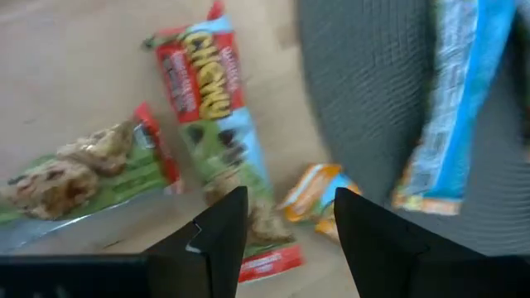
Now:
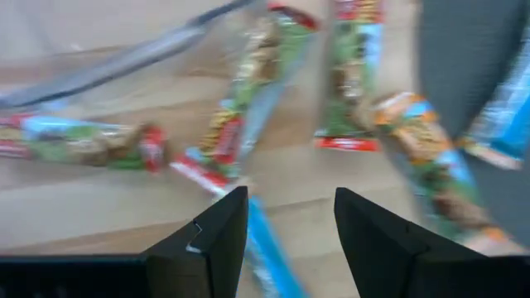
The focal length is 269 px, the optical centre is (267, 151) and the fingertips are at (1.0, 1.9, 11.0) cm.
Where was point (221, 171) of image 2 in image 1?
out of view
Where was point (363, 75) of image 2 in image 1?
[250, 180]
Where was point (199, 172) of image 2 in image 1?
out of view
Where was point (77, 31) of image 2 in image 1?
out of view
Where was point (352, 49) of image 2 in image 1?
[217, 159]
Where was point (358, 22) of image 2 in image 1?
[211, 118]
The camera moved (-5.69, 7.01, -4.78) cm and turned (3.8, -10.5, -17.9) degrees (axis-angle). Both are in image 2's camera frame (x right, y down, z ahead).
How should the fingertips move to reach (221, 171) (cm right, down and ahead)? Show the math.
Same point in image 1: out of view, so can't triangulate
Depth ≈ 17.5 cm
Right of the camera = (x - centre x) · depth / focal length = (221 - 267) · 17.5 / 269 = -3.0 cm
Down from the camera = (y - centre y) · depth / focal length = (171 - 151) · 17.5 / 269 = 1.3 cm
From the fingertips = (right, down, depth) - fingertips = (-3.0, 1.3, 17.5) - (1.0, 1.9, 11.0) = (-4.0, -0.6, 6.5) cm
Would closing now pinch that exact spot? no
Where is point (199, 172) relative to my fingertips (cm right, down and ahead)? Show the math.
Same point in image 1: out of view, so can't triangulate
Depth ≈ 17.5 cm
Right of the camera = (x - centre x) · depth / focal length = (199 - 267) · 17.5 / 269 = -4.4 cm
Down from the camera = (y - centre y) · depth / focal length = (172 - 151) · 17.5 / 269 = 1.4 cm
From the fingertips = (right, down, depth) - fingertips = (-4.4, 1.4, 17.5) - (1.0, 1.9, 11.0) = (-5.4, -0.5, 6.5) cm
Would closing now pinch that exact spot? no
